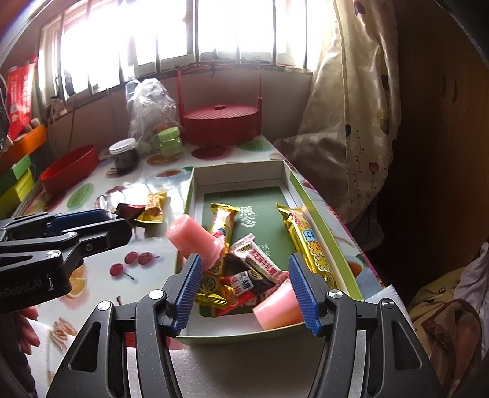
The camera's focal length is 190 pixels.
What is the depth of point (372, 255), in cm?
70.9
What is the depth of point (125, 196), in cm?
29.6
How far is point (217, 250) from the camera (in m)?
0.160
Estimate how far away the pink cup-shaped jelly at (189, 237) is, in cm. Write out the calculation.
Real size ≈ 5.0 cm
Edges: (170, 225), (219, 257)
Apparent size = √((219 − 170)² + (257 − 225)²) = 59 px
Distance = focal length × real size ÷ apparent size = 190 × 5.0 ÷ 59 = 16.1 cm
